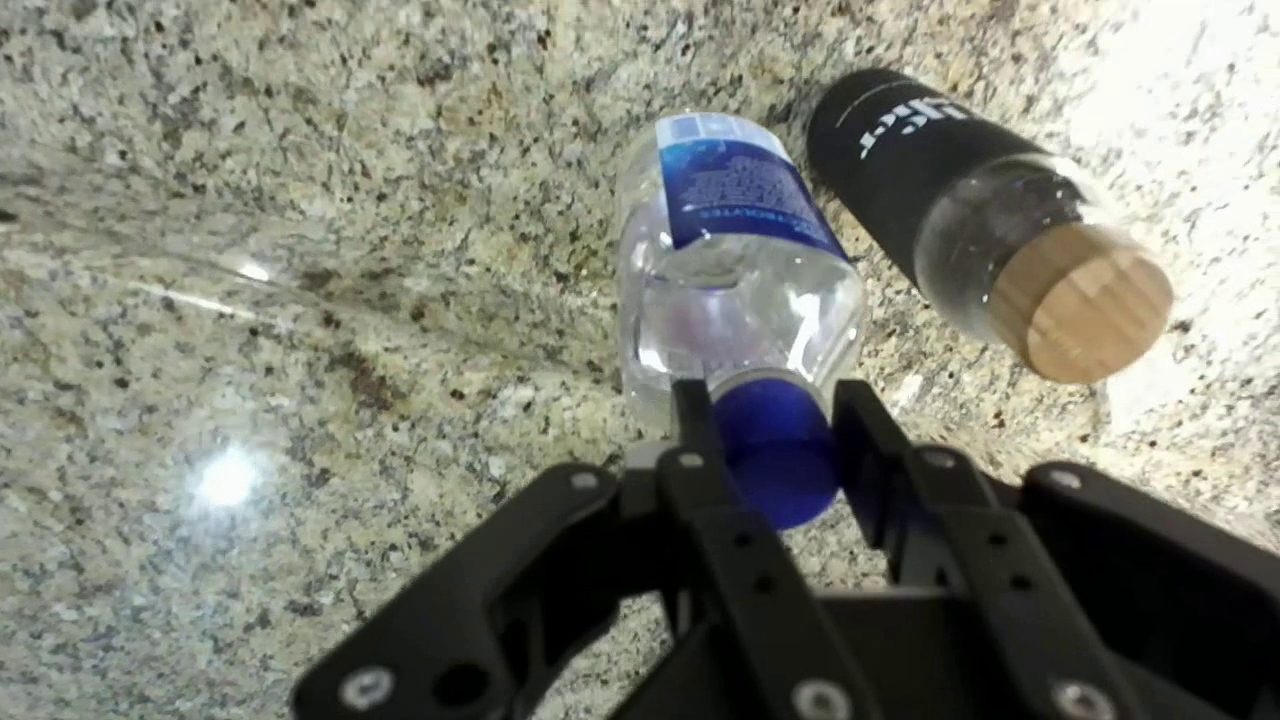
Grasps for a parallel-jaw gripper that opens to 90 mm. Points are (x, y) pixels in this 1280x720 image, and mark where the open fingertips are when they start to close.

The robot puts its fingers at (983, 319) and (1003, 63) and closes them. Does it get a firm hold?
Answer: No

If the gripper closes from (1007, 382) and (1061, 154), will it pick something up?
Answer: Yes

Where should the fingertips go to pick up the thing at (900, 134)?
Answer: [[960, 360], [1106, 167]]

